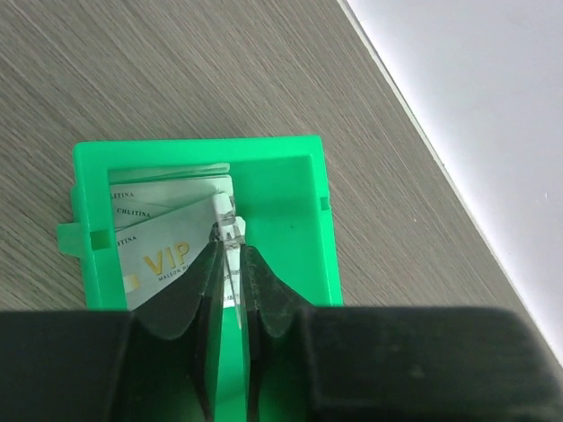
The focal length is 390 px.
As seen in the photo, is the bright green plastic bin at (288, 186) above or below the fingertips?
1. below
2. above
2
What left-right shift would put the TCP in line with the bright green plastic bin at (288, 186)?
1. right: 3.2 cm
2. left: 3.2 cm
1
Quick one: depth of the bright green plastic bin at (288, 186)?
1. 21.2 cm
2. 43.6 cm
1
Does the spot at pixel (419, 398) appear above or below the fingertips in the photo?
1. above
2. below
2
